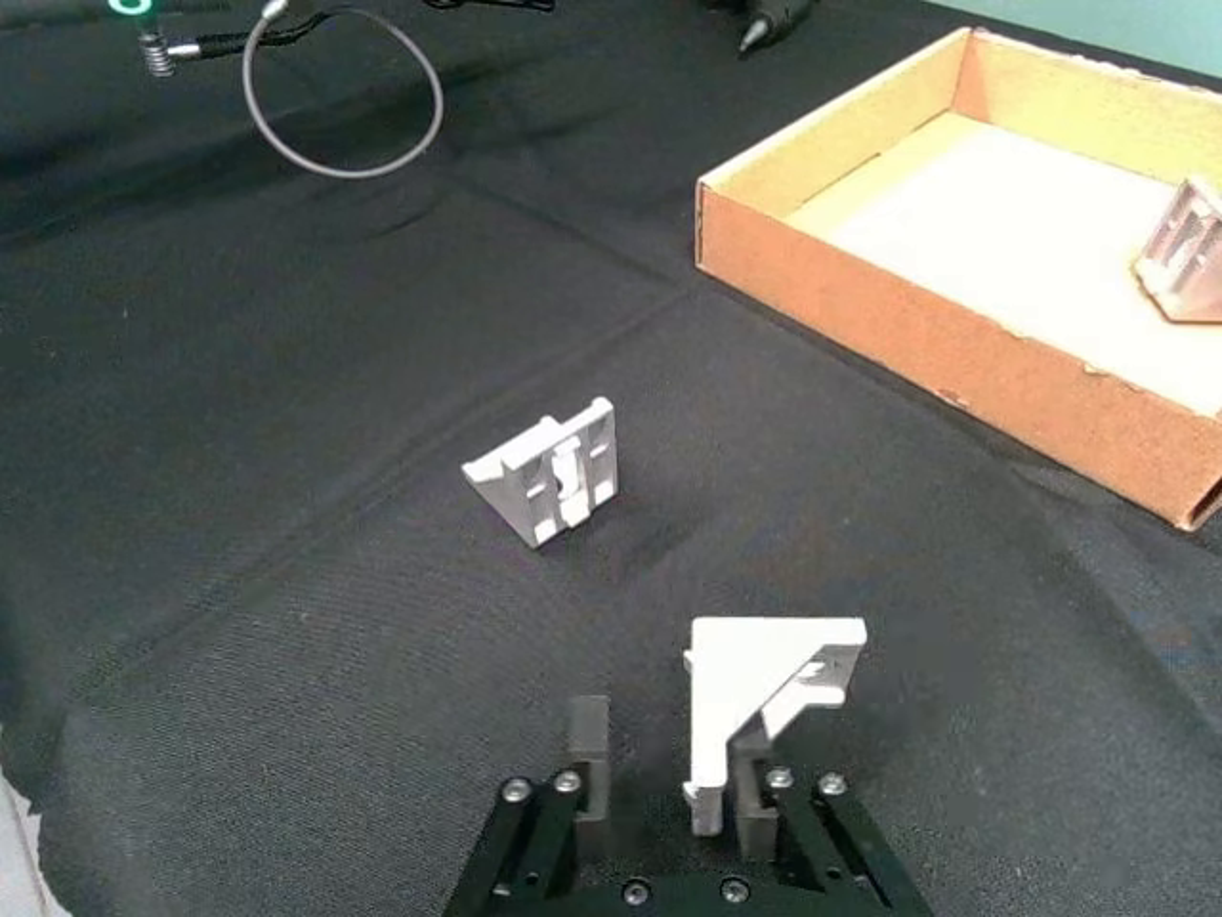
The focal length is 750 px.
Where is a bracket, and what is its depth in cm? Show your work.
Location: (545, 478)
Opposite edges: (496, 509), (614, 438)
Size in pixels = sqrt((614 - 496)^2 + (509 - 438)^2) = 138 px
Real size ≈ 4.2 cm
Distance from the camera = focal length * real size / size in pixels = 750 * 4.2 / 138 = 22.8 cm
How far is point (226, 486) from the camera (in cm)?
25.5
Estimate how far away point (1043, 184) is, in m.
0.35
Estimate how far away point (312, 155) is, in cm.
39.6
